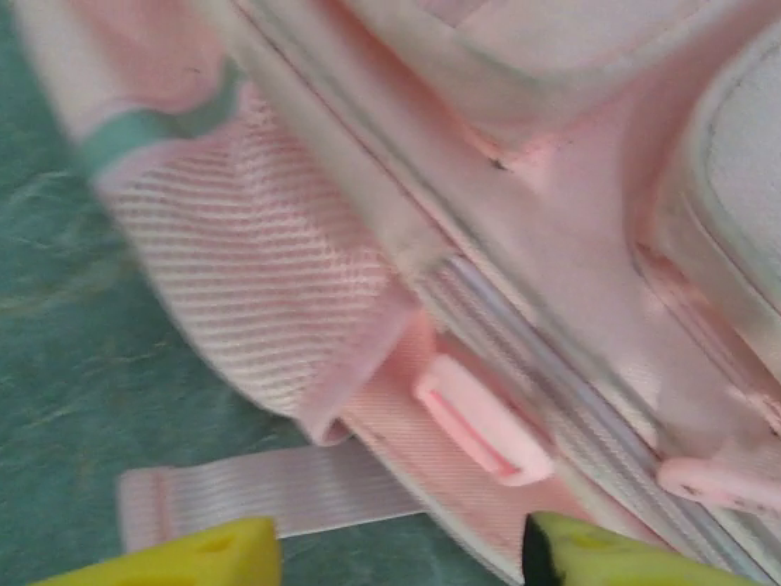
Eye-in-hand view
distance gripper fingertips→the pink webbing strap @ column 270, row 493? 0.079 m
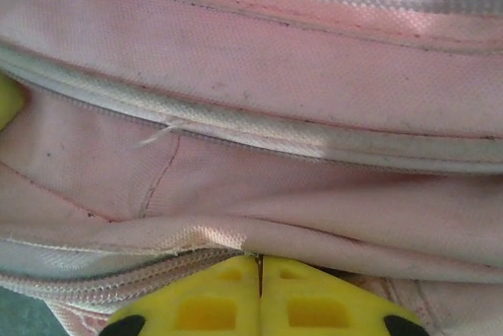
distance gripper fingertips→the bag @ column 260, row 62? 0.051 m
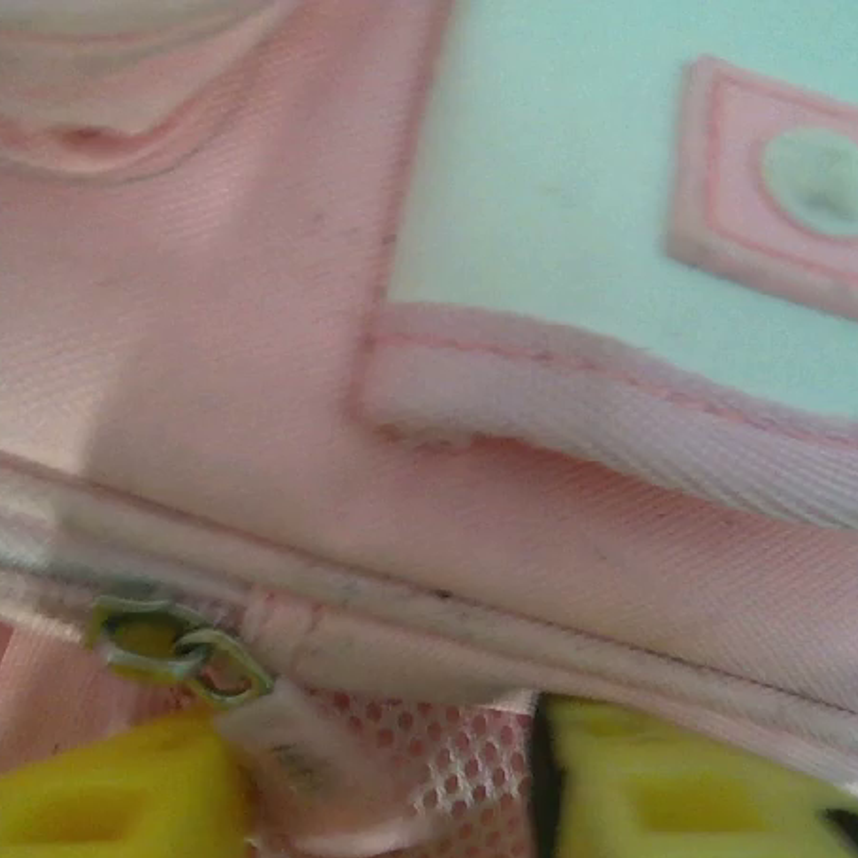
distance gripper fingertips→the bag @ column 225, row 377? 0.051 m
